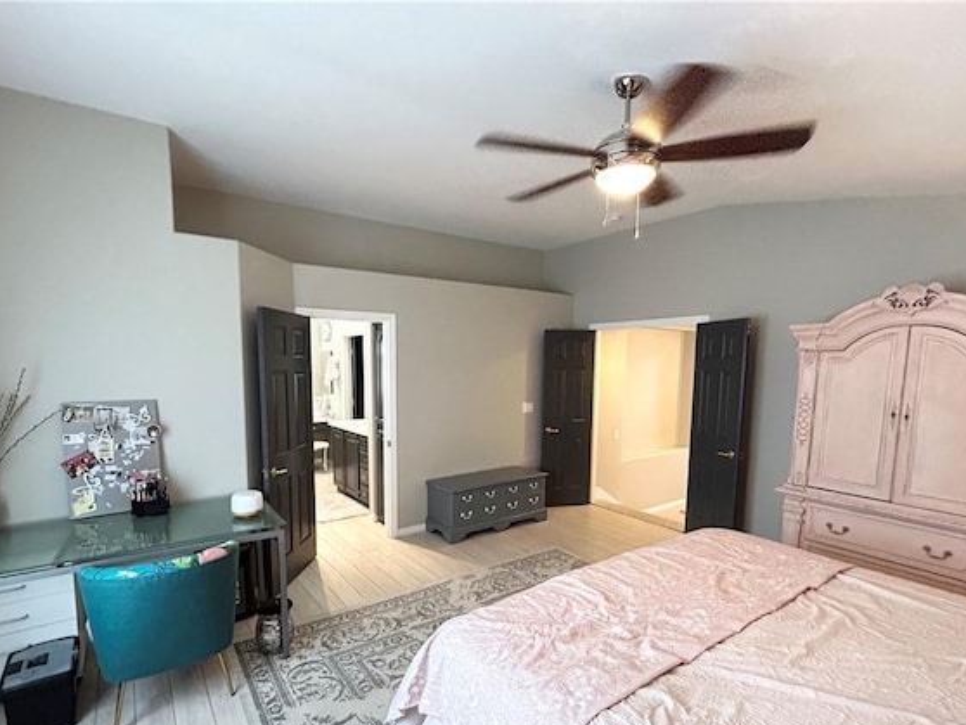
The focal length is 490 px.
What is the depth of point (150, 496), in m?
2.93
